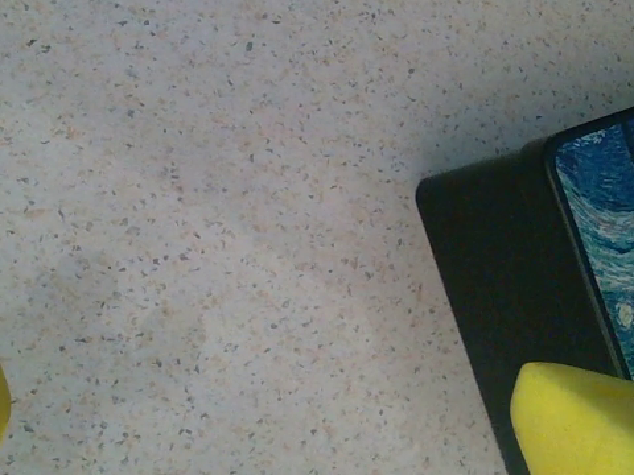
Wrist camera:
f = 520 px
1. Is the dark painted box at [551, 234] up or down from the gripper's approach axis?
down
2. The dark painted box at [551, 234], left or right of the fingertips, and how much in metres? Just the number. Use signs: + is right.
+0.115
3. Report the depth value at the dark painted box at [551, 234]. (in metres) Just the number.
0.200
